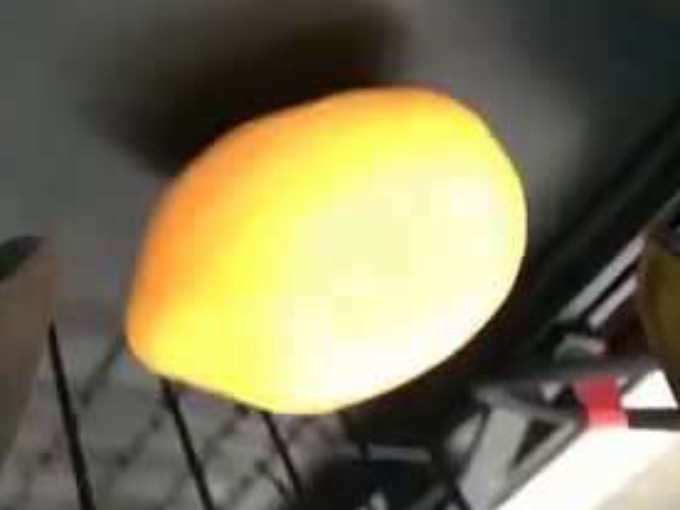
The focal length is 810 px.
I'm curious how wide the orange-yellow fruit at (333,237) is. In inches, please. Return JSON.
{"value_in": 2.9}
Please tell me the depth of the orange-yellow fruit at (333,237) as seen from the camera. In inches, please. Return JSON.
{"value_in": 5.3}
